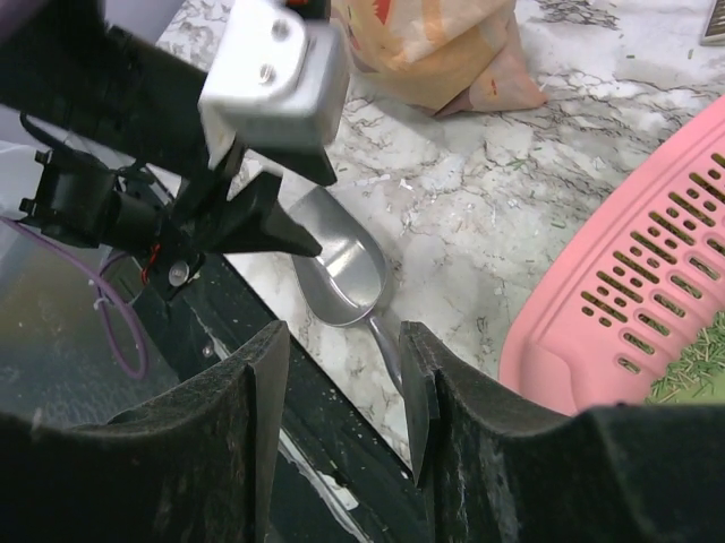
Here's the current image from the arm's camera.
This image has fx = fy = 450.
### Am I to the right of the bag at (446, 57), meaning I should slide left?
No.

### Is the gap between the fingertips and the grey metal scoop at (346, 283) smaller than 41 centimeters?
Yes.

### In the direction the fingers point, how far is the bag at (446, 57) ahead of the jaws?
9.5 inches.

